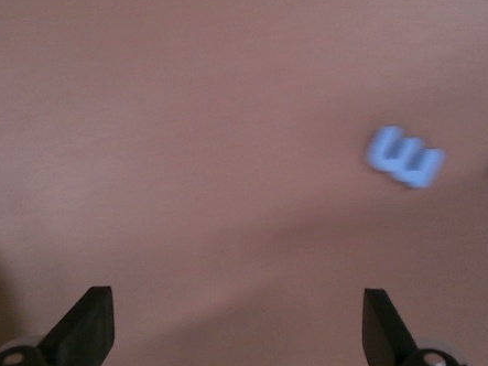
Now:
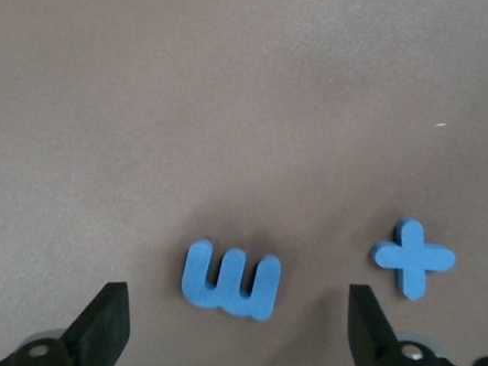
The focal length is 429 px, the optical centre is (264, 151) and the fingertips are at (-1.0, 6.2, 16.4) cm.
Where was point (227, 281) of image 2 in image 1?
[401, 156]
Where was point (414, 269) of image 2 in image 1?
out of view
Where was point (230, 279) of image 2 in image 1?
[404, 155]
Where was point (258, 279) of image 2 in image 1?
[423, 160]
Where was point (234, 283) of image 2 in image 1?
[406, 158]
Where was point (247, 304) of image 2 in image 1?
[411, 174]
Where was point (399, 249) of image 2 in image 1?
out of view
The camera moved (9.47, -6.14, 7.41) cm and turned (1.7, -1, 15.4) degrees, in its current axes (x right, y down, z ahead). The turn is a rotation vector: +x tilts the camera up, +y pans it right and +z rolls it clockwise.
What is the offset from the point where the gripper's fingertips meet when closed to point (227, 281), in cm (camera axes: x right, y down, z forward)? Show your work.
Match in image 1: (401, 156)
Lens distortion: small
Without the rotation = (401, 156) rotated by (-1.7, 1, -15.4) degrees = (407, 131)
Parallax in x = 407 - 227 = 180 px
Pixels from centre = 407 - 264 = 143 px
Depth = (focal length · move right - pixels from centre · move ahead) / parallax = (429 · 9.47 - 143 · 7.41) / 180 = (4062.63 - 1059.63) / 180 = 3003 / 180 = 16.7 cm
Right of the camera = (x - centre x) · depth / focal length = (227 - 264) · 16.7 / 429 = -1.4 cm
Down from the camera = (y - centre y) · depth / focal length = (281 - 151) · 16.7 / 429 = 5.1 cm
From the fingertips = (right, down, depth) - fingertips = (-1.4, 5.1, 16.7) - (-1.0, 6.2, 16.4) = (-0.4, -1.1, 0.3) cm
Is that point where the fingertips would close? maybe
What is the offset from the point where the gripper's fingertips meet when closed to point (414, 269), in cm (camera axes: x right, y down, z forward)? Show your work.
Match in image 1: out of view, so can't triangulate
Depth ≈ 16.0 cm
Right of the camera = (x - centre x) · depth / focal length = (414 - 264) · 16.0 / 429 = 5.6 cm
Down from the camera = (y - centre y) · depth / focal length = (269 - 151) · 16.0 / 429 = 4.4 cm
From the fingertips = (right, down, depth) - fingertips = (5.6, 4.4, 16.0) - (-1.0, 6.2, 16.4) = (6.6, -1.8, -0.4) cm
Is that point where the fingertips would close? no
